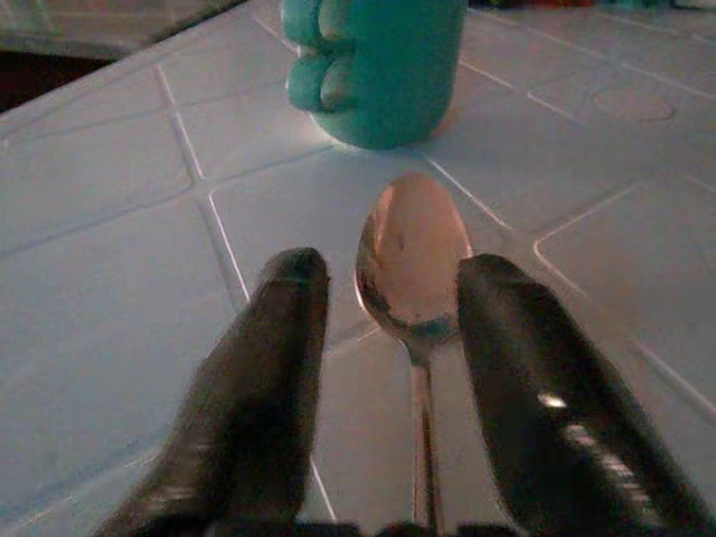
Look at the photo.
Need depth of the spot at (170, 216) from the camera.
Answer:
7.6 inches
What is the depth value of the spot at (273, 169)?
Answer:
8.8 inches
what is distance between the spot at (679, 218) and the spot at (170, 216)
Answer:
8.7 inches
At what distance from the camera does the spot at (149, 361) appear?
Answer:
5.2 inches
